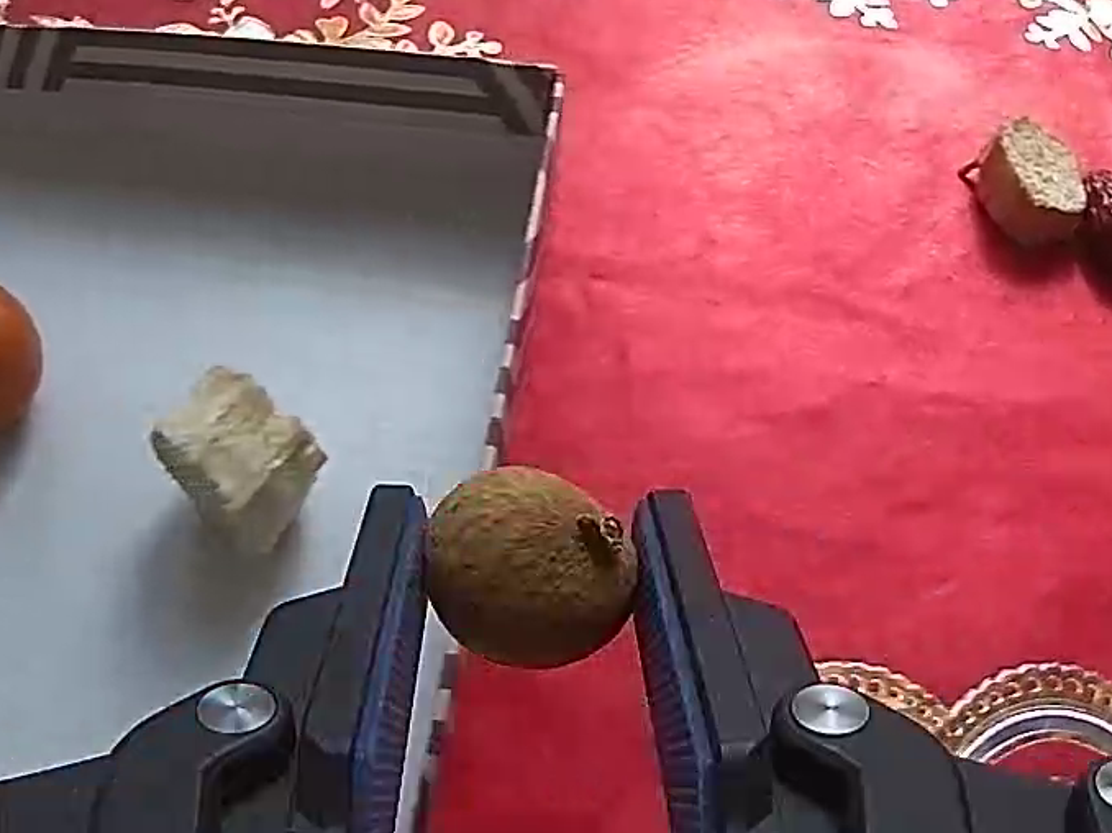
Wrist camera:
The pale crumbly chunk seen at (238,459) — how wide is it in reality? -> Approx. 2.8 cm.
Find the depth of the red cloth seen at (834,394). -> Approx. 21.3 cm.
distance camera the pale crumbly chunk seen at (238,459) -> Approx. 16.5 cm.
